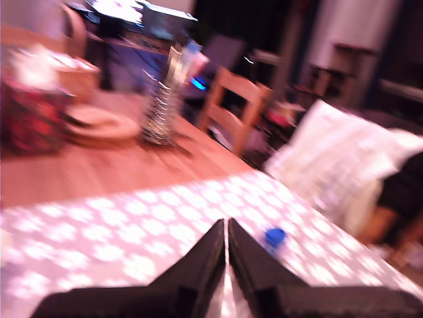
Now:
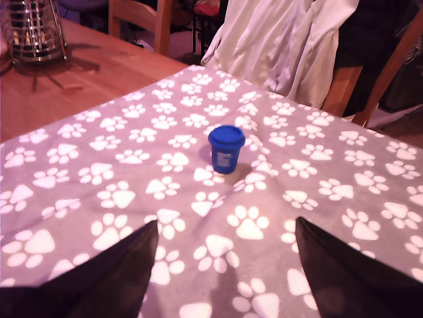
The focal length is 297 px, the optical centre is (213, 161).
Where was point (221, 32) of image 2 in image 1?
[287, 151]
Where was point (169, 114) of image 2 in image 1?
[236, 205]
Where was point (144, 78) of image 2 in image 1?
[222, 173]
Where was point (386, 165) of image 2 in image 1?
hidden
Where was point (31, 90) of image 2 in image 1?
[146, 161]
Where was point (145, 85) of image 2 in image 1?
[222, 178]
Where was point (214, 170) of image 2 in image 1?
hidden
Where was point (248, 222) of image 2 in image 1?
hidden
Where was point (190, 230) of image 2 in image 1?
hidden
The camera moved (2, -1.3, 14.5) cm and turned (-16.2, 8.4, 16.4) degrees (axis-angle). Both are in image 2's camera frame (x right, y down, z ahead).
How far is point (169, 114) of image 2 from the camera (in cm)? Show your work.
In image 1: (236, 205)
Lens distortion: small
Corrected for the turn = (236, 205) rotated by (16.2, -8.4, -16.4) degrees = (192, 119)
Shift in x = 192 - 169 = 23 px
Pixels from centre = 192 - 213 = -21 px
Depth = (focal length * move right - pixels from centre * move ahead) / shift = (297 * 2 - (-21) * 14.5) / 23 = (594 - (-304.5)) / 23 = 898.5 / 23 = 39.1 cm
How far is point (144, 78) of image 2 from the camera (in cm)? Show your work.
In image 1: (222, 173)
Lens distortion: small
Corrected for the turn = (222, 173) rotated by (16.2, -8.4, -16.4) degrees = (169, 92)
Shift in x = 169 - 144 = 25 px
Pixels from centre = 169 - 213 = -44 px
Depth = (focal length * move right - pixels from centre * move ahead) / shift = (297 * 2 - (-44) * 14.5) / 25 = (594 - (-638)) / 25 = 1232 / 25 = 49.3 cm
